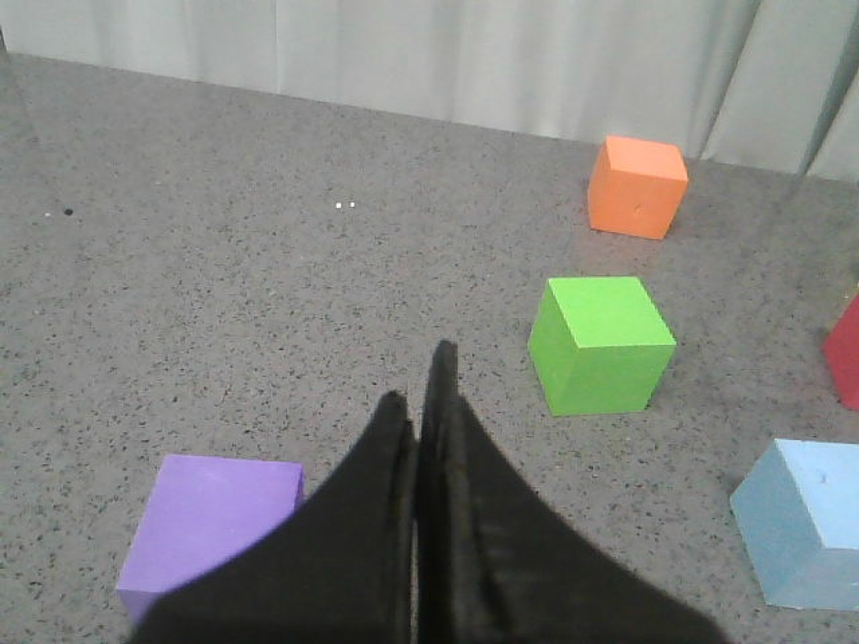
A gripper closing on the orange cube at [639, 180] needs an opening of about 7.8 centimetres.
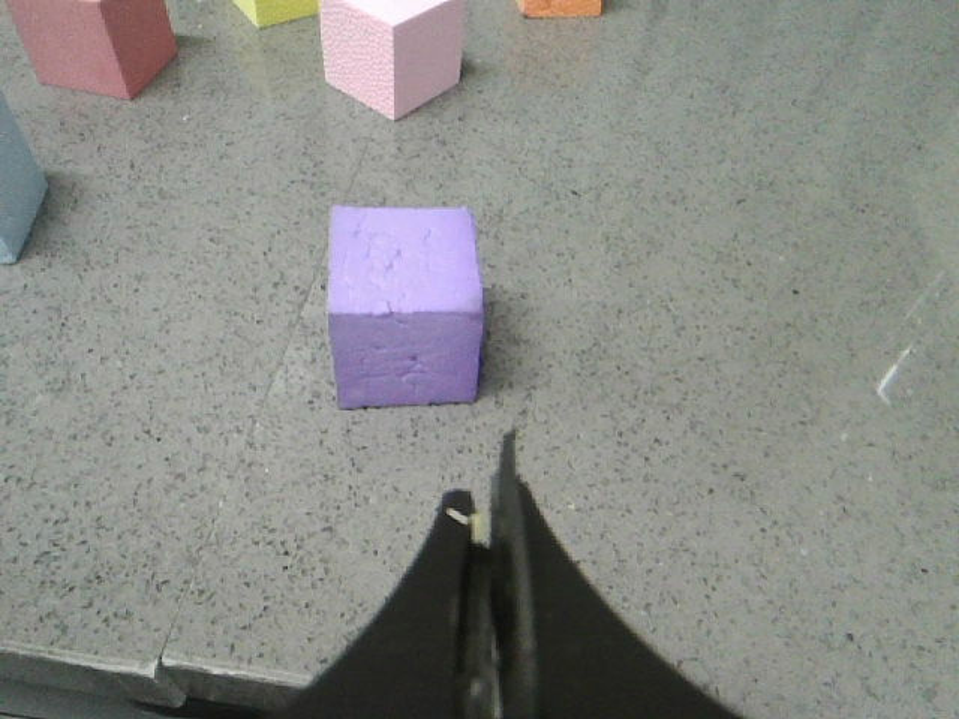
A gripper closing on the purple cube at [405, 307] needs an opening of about 5.6 centimetres.
